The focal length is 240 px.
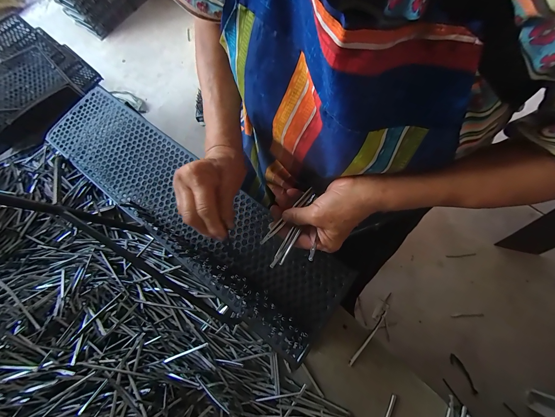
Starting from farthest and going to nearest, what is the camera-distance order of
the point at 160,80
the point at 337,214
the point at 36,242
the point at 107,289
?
1. the point at 160,80
2. the point at 36,242
3. the point at 107,289
4. the point at 337,214

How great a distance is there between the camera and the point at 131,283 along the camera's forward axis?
42.8cm

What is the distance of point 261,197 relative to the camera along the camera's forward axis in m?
0.51

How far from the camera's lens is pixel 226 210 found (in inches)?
10.69

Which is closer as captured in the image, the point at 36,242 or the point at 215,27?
the point at 215,27

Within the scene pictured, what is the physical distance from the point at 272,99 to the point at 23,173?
62.6cm

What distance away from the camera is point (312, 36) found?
6.88 inches

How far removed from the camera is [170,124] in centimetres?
119.2

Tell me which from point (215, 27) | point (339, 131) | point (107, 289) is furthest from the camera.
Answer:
point (107, 289)

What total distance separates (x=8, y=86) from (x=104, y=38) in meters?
1.22

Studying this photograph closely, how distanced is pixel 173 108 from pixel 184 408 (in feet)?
4.17

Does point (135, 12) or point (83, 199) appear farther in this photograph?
point (135, 12)

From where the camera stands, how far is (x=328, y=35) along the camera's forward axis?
0.463 ft

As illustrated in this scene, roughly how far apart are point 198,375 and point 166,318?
0.356 ft

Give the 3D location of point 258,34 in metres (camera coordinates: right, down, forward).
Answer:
(-0.016, -0.151, 0.208)

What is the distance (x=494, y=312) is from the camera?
2.878ft

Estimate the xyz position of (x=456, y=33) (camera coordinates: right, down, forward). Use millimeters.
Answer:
(109, -106, 145)

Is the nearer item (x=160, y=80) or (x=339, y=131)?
(x=339, y=131)

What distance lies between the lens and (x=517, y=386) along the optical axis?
77.9cm

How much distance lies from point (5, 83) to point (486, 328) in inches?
63.52

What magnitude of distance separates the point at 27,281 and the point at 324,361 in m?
0.53

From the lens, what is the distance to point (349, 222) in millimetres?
268

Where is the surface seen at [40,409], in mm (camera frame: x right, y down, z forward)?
(-309, 262, 311)
